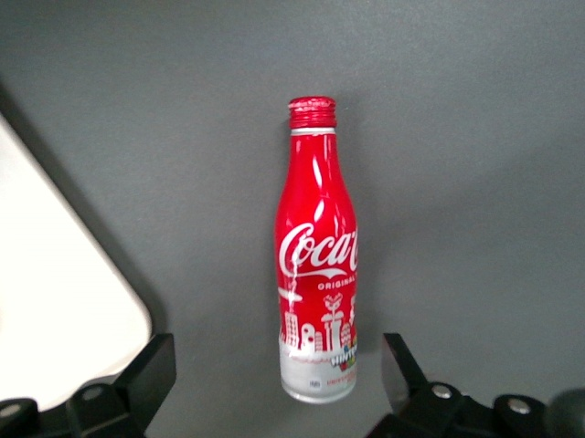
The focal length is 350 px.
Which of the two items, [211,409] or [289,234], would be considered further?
[211,409]

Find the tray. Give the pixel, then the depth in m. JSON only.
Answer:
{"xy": [65, 301], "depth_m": 0.258}

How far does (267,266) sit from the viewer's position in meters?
0.251

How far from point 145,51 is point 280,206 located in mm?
136

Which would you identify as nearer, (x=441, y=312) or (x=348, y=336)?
(x=348, y=336)

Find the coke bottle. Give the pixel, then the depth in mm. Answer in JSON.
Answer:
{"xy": [316, 265], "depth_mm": 197}

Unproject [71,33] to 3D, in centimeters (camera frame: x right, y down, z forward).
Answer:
(-14.6, -12.1, 22.6)

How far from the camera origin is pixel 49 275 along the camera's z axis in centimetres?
25.5

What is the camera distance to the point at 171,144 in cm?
23.7

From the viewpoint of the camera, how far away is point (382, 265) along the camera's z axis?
24.8cm

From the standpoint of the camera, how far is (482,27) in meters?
0.218

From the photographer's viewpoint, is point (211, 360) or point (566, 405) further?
point (211, 360)

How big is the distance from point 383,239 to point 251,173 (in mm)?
101

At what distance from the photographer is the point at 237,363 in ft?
0.869

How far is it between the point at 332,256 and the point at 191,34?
0.167m

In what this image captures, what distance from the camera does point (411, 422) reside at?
0.078m

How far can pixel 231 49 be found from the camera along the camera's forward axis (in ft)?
0.737

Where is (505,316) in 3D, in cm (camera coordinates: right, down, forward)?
(15.0, 7.0, 25.2)

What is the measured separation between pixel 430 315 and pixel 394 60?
17.7cm
